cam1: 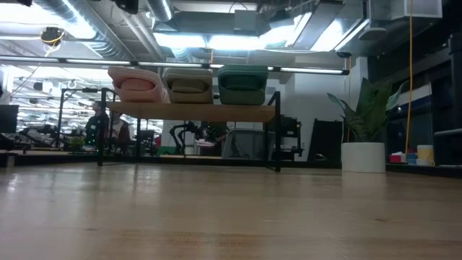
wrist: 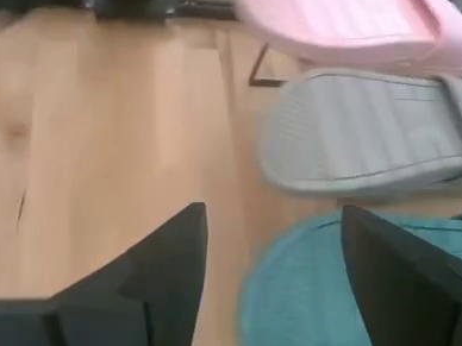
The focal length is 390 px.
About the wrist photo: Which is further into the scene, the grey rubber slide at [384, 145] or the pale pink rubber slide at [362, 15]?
the pale pink rubber slide
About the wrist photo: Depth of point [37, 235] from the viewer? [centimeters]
40.5 centimetres
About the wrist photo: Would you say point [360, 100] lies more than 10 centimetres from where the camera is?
yep
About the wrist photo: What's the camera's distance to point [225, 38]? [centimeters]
56.3 centimetres
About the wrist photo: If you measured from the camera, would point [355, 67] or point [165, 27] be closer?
point [355, 67]
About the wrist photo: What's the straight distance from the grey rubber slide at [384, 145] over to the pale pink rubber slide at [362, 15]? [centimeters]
13.1 centimetres
